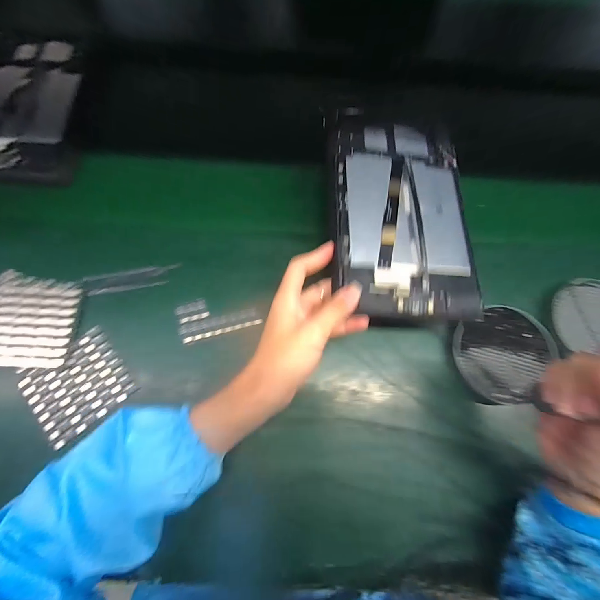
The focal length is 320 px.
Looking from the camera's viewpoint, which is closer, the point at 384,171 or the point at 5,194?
the point at 384,171

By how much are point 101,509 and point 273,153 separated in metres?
0.91

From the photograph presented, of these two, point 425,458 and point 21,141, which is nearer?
point 425,458

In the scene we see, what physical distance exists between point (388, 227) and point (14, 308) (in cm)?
44.7

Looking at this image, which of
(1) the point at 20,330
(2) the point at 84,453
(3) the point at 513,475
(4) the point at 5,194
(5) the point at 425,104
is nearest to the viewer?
(2) the point at 84,453

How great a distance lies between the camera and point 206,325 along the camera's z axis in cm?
38.6

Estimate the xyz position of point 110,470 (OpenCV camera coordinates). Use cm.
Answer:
(-14.8, 13.3, 24.7)

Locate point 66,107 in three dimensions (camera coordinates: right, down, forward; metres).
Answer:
(-0.337, -0.279, 0.458)

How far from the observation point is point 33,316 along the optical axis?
0.38m

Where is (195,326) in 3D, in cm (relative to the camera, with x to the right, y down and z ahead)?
(-12.8, 3.2, 38.5)

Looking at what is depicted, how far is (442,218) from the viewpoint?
1.147ft

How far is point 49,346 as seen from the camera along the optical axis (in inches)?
14.57

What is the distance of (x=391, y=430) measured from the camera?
35.9 centimetres

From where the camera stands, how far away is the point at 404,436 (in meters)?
0.36

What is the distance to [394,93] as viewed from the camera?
0.82 m

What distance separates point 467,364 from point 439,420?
72 millimetres

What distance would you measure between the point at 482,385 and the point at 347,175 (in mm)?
281

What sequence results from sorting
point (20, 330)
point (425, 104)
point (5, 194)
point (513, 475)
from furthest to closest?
point (425, 104), point (5, 194), point (20, 330), point (513, 475)

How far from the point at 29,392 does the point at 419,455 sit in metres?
0.45

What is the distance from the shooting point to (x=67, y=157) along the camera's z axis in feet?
1.47

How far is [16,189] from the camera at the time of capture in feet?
1.40

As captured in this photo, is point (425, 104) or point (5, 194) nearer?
point (5, 194)

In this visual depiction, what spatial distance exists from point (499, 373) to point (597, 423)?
0.448 ft
